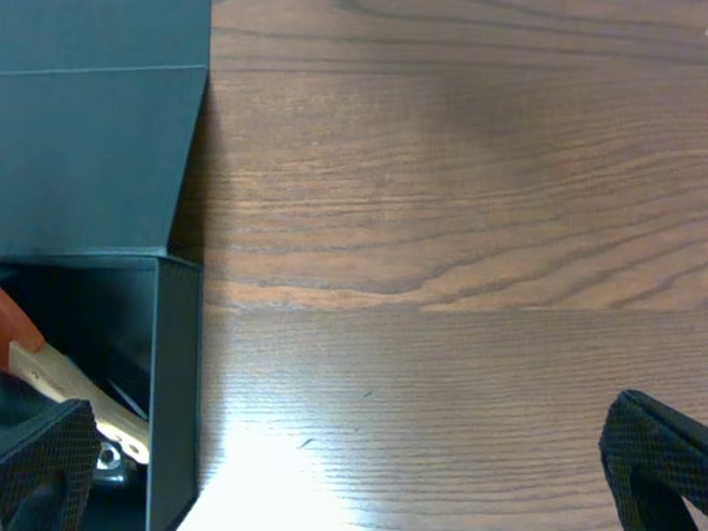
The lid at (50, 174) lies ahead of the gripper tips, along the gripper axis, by 27.1 centimetres.
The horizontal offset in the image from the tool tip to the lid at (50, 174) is 19.9 centimetres left.
